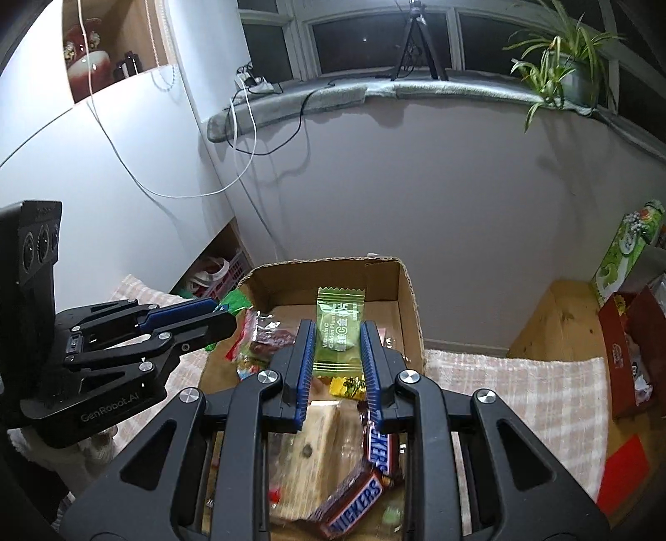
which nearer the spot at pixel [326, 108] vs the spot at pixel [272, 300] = The spot at pixel [272, 300]
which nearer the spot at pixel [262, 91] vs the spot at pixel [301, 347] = The spot at pixel [301, 347]
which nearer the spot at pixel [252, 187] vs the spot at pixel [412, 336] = The spot at pixel [412, 336]
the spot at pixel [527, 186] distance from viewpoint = 15.5 inches
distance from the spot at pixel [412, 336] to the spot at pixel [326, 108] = 17.5 inches
